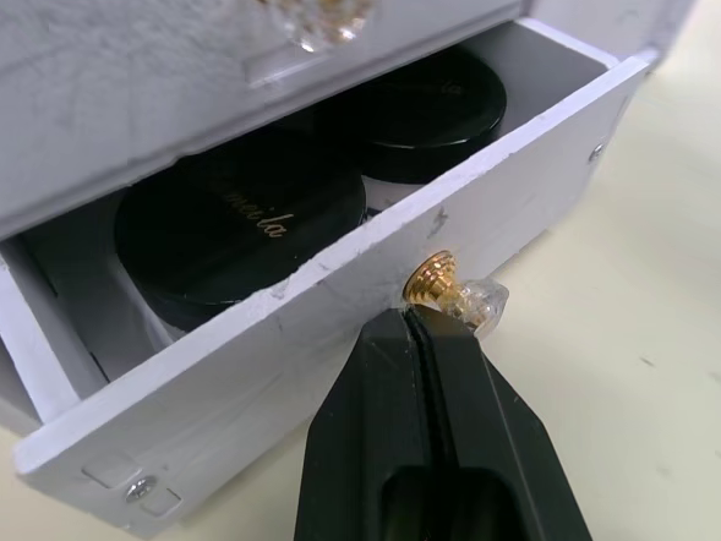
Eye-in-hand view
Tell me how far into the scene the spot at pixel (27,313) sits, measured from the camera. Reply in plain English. Estimated at 0.067 metres.
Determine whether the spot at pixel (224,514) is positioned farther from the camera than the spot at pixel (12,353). Yes.
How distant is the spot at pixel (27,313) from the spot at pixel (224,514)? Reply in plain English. About 0.062 metres, straight-line.
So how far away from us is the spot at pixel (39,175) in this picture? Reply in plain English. It's about 0.069 metres away.
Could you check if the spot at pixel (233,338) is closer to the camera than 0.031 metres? No.
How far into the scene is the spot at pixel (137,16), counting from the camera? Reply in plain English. Approximately 0.065 metres.
